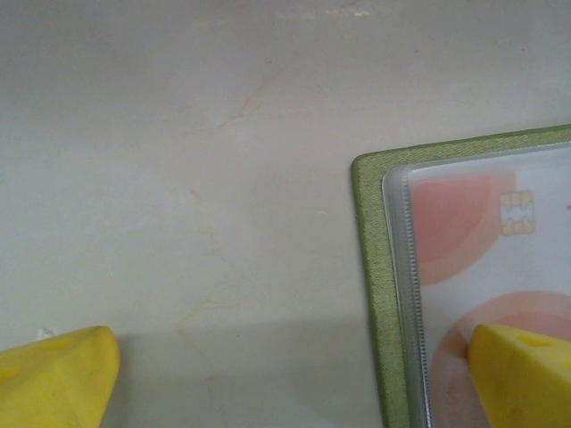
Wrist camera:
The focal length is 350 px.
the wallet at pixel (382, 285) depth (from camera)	10 centimeters
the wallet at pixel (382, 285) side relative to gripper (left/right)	right
